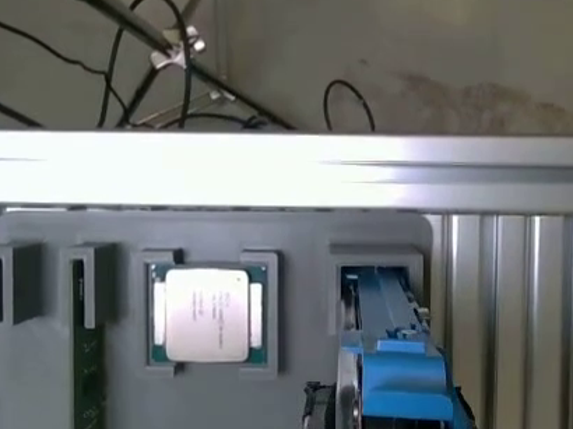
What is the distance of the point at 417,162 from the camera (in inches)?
10.26

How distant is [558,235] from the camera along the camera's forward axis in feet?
0.839

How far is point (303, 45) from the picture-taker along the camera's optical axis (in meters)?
1.077

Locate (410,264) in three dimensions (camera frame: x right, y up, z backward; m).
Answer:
(0.050, -0.020, -0.220)

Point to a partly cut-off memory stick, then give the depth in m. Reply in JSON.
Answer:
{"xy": [90, 401], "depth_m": 0.263}

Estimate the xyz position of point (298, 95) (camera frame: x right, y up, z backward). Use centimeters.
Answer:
(2.5, 23.5, -108.2)

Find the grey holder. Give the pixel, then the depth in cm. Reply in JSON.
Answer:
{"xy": [308, 324], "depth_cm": 26.3}

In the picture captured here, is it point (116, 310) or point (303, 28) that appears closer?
point (116, 310)

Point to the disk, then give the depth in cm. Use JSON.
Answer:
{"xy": [405, 417], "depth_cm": 10.2}

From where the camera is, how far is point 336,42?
3.513 feet

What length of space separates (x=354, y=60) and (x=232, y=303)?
2.958 feet

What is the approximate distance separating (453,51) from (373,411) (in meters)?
1.062

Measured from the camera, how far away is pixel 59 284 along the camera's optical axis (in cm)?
27.4

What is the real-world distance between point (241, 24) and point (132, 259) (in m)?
0.906

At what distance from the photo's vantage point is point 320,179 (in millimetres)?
265

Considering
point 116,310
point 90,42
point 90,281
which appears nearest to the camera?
point 90,281

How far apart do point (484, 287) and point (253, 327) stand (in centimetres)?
11.2

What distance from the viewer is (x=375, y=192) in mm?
262

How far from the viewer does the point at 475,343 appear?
0.860ft

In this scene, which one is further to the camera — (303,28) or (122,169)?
(303,28)

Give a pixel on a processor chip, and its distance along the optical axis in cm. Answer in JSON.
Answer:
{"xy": [207, 316], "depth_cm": 25.3}
